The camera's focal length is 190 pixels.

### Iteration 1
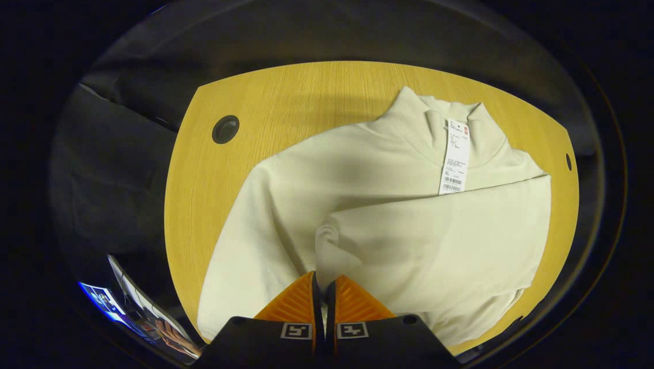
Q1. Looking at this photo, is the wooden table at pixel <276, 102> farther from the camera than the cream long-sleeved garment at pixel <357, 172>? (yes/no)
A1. yes


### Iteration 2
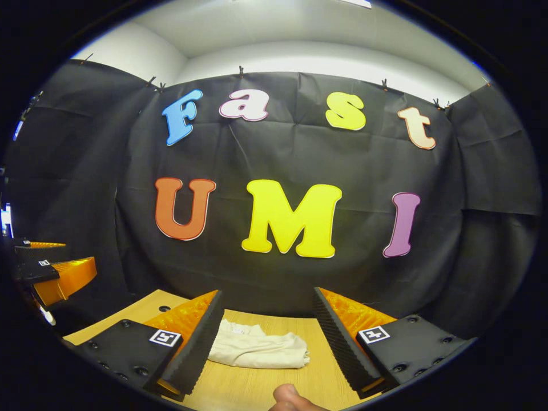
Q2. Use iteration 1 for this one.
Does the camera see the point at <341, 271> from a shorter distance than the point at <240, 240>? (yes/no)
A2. yes

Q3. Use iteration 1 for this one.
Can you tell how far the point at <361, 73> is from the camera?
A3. approx. 24.4 cm

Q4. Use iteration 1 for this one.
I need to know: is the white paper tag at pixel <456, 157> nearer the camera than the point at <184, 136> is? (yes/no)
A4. yes

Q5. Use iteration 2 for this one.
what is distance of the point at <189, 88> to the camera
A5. approx. 72.6 cm

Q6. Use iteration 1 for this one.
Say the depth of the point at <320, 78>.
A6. approx. 25.1 cm

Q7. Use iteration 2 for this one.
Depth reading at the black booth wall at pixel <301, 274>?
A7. approx. 66.5 cm

